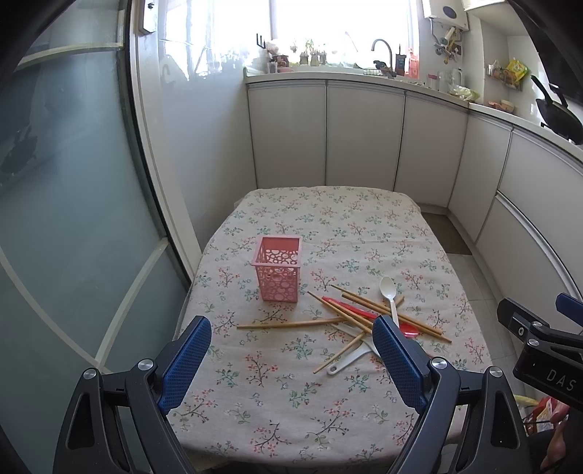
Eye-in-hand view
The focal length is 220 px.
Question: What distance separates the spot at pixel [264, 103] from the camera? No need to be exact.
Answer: 95 centimeters.

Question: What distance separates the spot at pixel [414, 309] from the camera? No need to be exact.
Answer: 39 centimeters.

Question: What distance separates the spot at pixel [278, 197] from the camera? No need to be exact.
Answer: 73 centimeters.

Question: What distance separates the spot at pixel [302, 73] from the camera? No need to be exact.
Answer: 81 centimeters.

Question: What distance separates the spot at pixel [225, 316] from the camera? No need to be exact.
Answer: 39 centimeters.

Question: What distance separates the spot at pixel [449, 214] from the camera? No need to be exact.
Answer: 117 centimeters.

